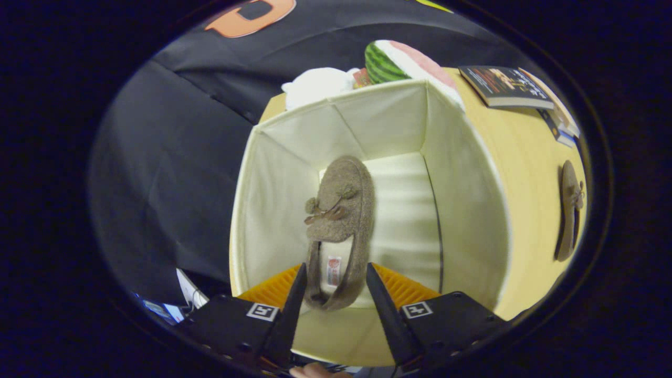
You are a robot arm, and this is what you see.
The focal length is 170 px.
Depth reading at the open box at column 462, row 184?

4.6 in

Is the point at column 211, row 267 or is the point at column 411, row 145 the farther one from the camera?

The point at column 211, row 267

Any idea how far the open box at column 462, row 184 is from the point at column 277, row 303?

6.6 in

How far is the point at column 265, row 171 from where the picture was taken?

6.5 in

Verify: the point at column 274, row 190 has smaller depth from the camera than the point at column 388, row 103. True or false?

False

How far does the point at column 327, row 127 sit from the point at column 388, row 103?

2.9 in

